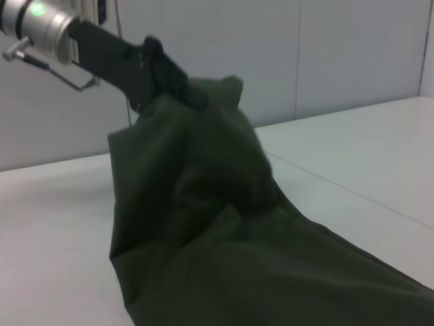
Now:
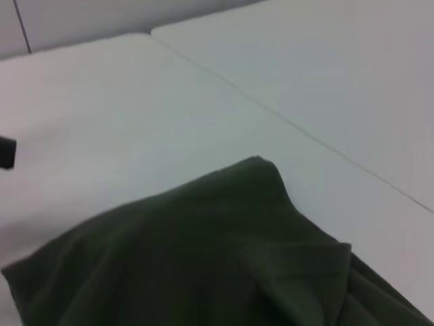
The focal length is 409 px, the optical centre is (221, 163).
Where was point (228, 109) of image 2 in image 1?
[313, 192]
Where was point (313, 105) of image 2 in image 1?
[397, 190]
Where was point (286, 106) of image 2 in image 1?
[370, 191]
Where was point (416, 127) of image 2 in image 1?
out of view
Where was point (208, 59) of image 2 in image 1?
[288, 155]
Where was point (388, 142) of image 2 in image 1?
out of view
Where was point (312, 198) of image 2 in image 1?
[413, 264]
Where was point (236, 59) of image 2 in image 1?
[314, 155]
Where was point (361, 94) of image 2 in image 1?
out of view
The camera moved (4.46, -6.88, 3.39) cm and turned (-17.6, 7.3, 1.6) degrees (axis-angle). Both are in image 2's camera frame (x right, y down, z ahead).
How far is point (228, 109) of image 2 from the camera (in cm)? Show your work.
Same point in image 1: (313, 192)
Lens distortion: small
Corrected for the turn = (313, 192) rotated by (17.6, -7.3, -1.6) degrees = (260, 63)
Parallax in y = 63 - 109 = -46 px
Pixels from centre = 63 - 163 = -100 px
Depth = (focal length * move down - pixels from centre * move ahead) / parallax = (409 * (-6.88) - (-100) * 3.39) / (-46) = (-2813.92 - (-339)) / (-46) = -2474.92 / (-46) = 53.8 cm
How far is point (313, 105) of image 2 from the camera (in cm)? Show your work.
Same point in image 1: (397, 190)
Lens distortion: small
Corrected for the turn = (397, 190) rotated by (17.6, -7.3, -1.6) degrees = (341, 60)
Parallax in y = 60 - 105 = -45 px
Pixels from centre = 60 - 163 = -103 px
Depth = (focal length * move down - pixels from centre * move ahead) / parallax = (409 * (-6.88) - (-103) * 3.39) / (-45) = (-2813.92 - (-349.17)) / (-45) = -2464.75 / (-45) = 54.8 cm
